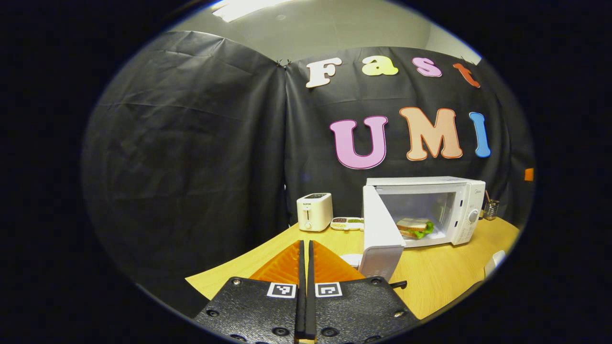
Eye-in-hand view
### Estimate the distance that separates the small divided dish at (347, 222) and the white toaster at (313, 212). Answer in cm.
roughly 18.2 centimetres

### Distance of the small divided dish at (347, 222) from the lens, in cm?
The small divided dish at (347, 222) sits about 64.1 centimetres away.

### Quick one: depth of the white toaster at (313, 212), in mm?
Looks like 587 millimetres.

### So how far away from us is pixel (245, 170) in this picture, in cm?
Maybe 66.2 centimetres.

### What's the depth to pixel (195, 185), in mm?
The camera is 458 millimetres from pixel (195, 185).

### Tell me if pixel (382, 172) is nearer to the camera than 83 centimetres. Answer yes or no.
yes

